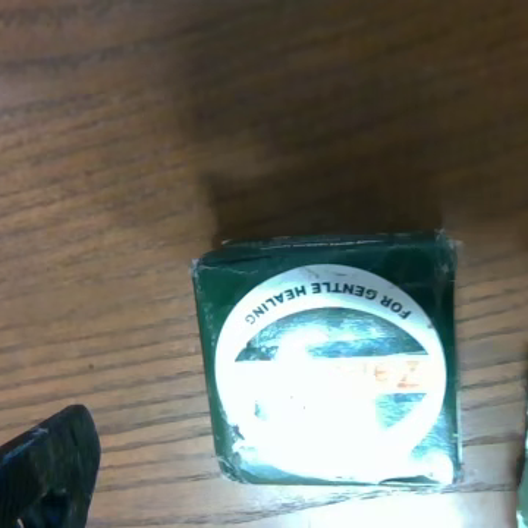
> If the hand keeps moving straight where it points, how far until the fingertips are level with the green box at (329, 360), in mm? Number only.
19
